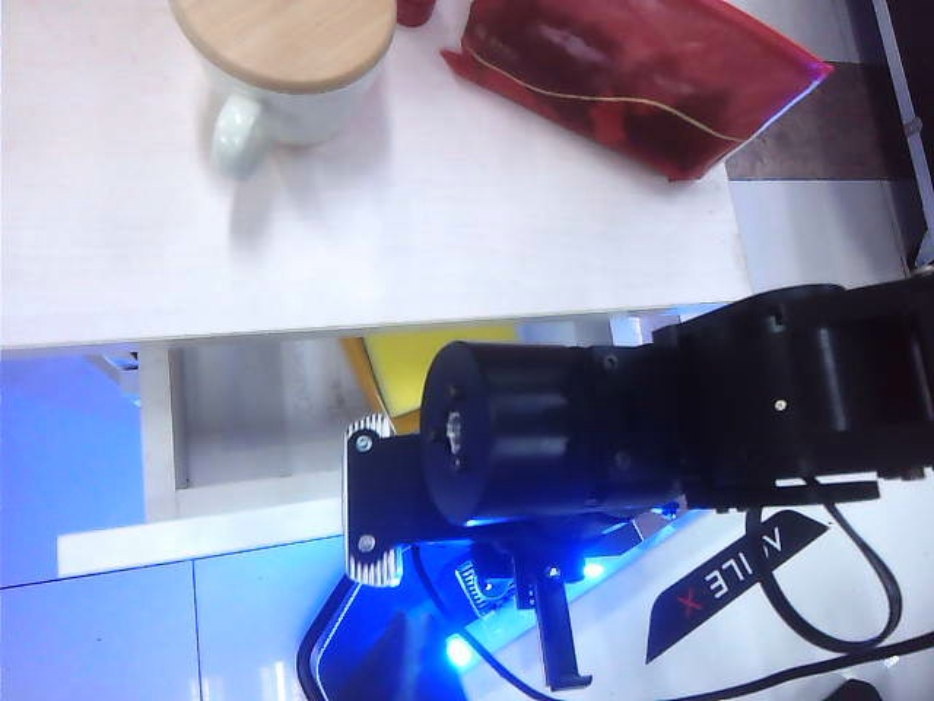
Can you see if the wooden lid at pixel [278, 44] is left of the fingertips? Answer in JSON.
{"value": true}
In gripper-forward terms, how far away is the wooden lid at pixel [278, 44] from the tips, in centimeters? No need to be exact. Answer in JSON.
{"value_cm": 27}
